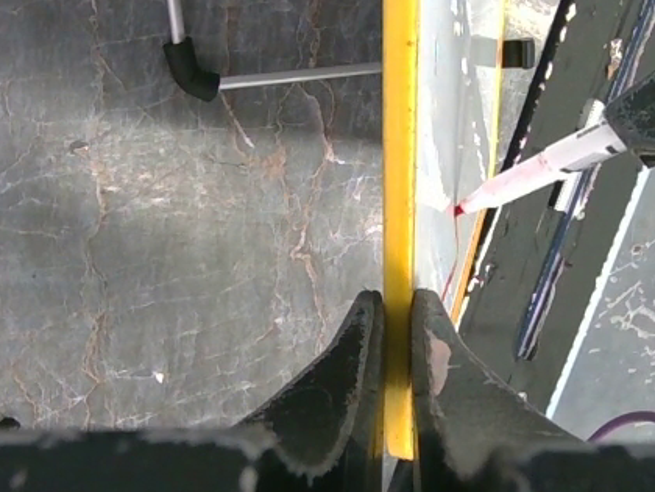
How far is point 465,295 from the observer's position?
1.267 feet

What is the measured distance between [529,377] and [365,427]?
39.1 centimetres

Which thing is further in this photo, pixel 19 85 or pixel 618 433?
pixel 618 433

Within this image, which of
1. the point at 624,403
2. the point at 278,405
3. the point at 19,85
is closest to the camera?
the point at 278,405

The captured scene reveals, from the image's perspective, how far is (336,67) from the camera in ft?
0.955

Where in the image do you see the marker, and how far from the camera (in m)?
[538,169], 0.177 m

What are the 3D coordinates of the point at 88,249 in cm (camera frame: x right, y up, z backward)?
(-9.1, -0.1, -27.1)

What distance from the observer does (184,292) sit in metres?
0.299

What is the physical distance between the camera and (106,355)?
29.2 cm

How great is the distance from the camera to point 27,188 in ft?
0.829

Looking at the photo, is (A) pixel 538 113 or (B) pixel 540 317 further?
(B) pixel 540 317

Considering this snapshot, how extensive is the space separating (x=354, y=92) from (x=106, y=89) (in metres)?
0.105

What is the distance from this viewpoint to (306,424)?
8.0 centimetres

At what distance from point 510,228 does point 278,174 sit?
0.512 ft

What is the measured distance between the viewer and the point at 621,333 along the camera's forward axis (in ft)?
1.577

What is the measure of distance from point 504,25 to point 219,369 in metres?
0.216

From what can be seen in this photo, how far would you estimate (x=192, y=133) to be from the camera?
274 mm

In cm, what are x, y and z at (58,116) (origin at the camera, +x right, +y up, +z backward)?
(-9.4, 4.6, -24.8)
